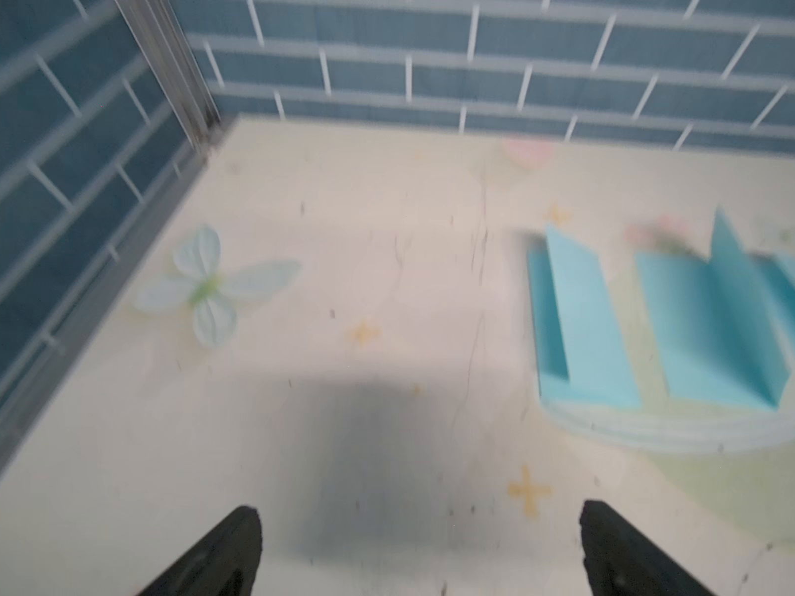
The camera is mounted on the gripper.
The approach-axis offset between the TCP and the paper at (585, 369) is 119 mm.
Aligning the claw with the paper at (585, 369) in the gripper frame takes 108 mm to the right and 38 mm down.
